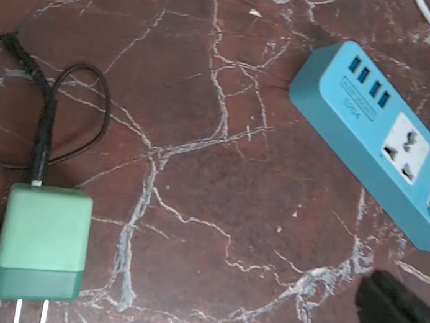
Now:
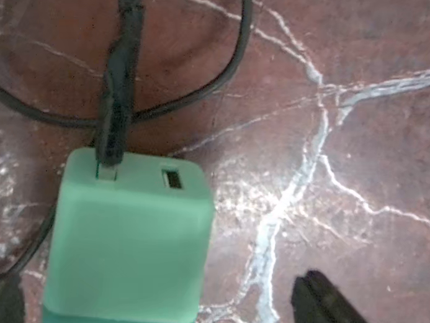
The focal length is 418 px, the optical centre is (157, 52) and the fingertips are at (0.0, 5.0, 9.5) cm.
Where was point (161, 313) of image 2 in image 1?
[65, 265]
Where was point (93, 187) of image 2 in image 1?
[28, 190]
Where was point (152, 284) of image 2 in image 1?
[60, 249]
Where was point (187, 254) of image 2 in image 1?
[80, 231]
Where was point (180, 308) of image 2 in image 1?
[77, 262]
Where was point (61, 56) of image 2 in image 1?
[8, 132]
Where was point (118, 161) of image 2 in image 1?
[42, 178]
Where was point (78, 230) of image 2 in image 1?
[19, 215]
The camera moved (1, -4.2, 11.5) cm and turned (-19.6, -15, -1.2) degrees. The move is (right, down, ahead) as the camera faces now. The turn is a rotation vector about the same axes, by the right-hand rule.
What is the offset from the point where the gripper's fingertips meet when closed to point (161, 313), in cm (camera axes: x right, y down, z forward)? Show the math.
In image 1: (65, 265)
Lens distortion: small
With the camera's turn undone = (65, 265) rotated by (19.6, 15, 1.2) degrees = (178, 103)
Parallax in y = 103 − 313 = -210 px
Pixels from centre = 103 − 52 = 51 px
Depth = (focal length × move down − pixels from centre × move ahead) / parallax = (418 × (-4.2) − 51 × 11.5) / (-210) = (-1755.6 − 586.5) / (-210) = -2342.1 / (-210) = 11.2 cm
Right of the camera ≈ 0.1 cm
Down from the camera ≈ 6.6 cm
Offset = (right, down, depth) − fingertips = (0.1, 6.6, 11.2) − (0.0, 5.0, 9.5) = (0.1, 1.6, 1.7) cm
Would closing now pinch that exact spot? no
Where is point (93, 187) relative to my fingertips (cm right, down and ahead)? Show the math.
In image 1: (28, 190)
Lens distortion: small
With the camera's turn undone = (28, 190) rotated by (19.6, 15, 1.2) degrees = (144, 38)
Parallax in y = 38 − 187 = -149 px
Pixels from centre = 38 − 52 = -14 px
Depth = (focal length × move down − pixels from centre × move ahead) / parallax = (418 × (-4.2) − (-14) × 11.5) / (-149) = (-1755.6 − (-161)) / (-149) = -1594.6 / (-149) = 10.7 cm
Right of the camera ≈ -1.6 cm
Down from the camera ≈ 3.2 cm
Offset = (right, down, depth) − fingertips = (-1.6, 3.2, 10.7) − (0.0, 5.0, 9.5) = (-1.6, -1.8, 1.2) cm
Would closing now pinch that exact spot? no
